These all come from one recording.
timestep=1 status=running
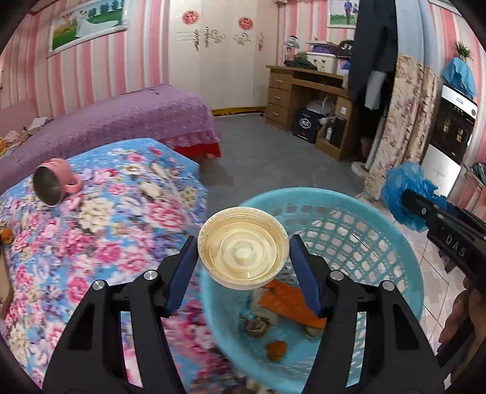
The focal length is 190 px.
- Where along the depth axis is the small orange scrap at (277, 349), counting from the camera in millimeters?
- It's roughly 241mm from the lens.
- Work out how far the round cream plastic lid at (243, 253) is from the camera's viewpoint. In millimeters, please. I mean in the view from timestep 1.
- About 125mm.
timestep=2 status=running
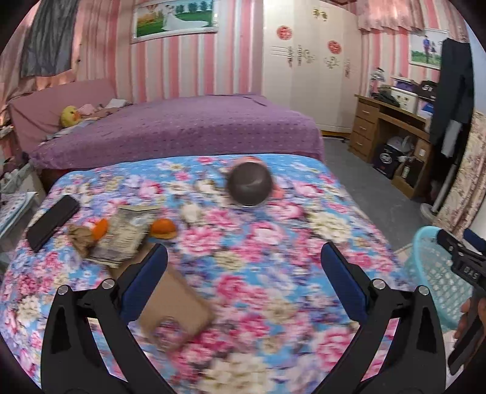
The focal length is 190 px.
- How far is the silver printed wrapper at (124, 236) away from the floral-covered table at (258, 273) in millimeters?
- roughly 187mm
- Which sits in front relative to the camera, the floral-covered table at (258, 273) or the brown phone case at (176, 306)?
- That would be the brown phone case.
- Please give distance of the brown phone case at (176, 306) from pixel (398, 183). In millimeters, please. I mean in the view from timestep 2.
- About 1988mm apart.
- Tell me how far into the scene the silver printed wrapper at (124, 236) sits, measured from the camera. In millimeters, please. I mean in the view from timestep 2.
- Roughly 221mm.
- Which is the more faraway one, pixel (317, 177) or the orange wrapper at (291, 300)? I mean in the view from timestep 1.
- I think pixel (317, 177).
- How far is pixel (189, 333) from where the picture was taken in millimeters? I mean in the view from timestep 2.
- Its depth is about 138mm.
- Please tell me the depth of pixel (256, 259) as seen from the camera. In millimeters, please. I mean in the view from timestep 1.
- Approximately 122mm.
